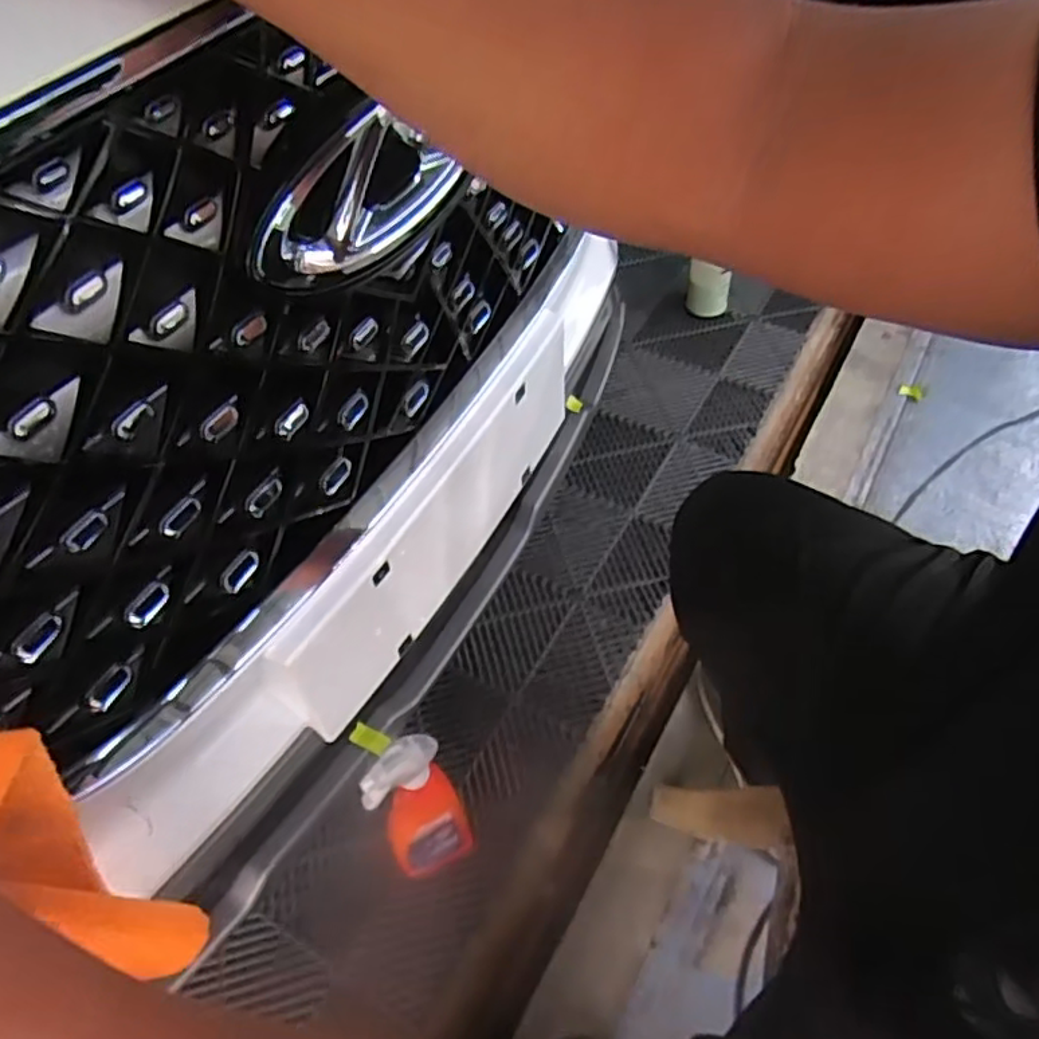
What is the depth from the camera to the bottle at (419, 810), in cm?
90.2
